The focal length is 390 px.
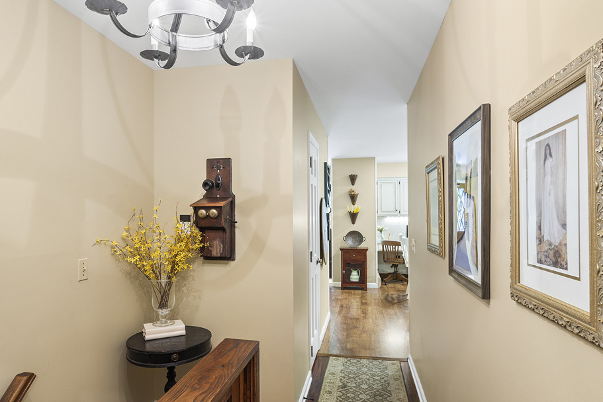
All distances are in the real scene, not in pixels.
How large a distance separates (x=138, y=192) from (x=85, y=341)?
996 millimetres

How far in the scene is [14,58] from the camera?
1.73 metres

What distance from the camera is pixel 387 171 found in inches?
336

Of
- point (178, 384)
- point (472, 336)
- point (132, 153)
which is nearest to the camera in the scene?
point (178, 384)

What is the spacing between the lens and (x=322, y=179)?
480 centimetres

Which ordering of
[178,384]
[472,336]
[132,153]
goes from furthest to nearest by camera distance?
[132,153] > [472,336] > [178,384]

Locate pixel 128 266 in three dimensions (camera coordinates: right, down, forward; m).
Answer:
(-1.12, 0.42, 2.48)

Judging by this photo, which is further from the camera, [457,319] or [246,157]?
[246,157]

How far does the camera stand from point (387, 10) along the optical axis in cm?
210

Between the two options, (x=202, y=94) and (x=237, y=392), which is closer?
(x=237, y=392)

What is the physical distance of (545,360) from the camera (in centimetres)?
98

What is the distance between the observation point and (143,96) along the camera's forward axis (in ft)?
8.90

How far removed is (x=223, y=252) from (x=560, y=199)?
82.6 inches

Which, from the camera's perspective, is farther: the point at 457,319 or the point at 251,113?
the point at 251,113

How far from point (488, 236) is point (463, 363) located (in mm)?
686

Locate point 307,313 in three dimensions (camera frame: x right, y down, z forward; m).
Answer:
(0.05, 0.96, 3.28)

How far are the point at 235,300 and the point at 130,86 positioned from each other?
1.59 meters

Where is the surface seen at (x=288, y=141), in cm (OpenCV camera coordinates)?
(-9, -40, 265)

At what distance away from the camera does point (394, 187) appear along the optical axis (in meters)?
8.40

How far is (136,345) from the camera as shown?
87.7 inches

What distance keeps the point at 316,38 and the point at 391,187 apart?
249 inches

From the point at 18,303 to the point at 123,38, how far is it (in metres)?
1.58

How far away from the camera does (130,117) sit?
100 inches
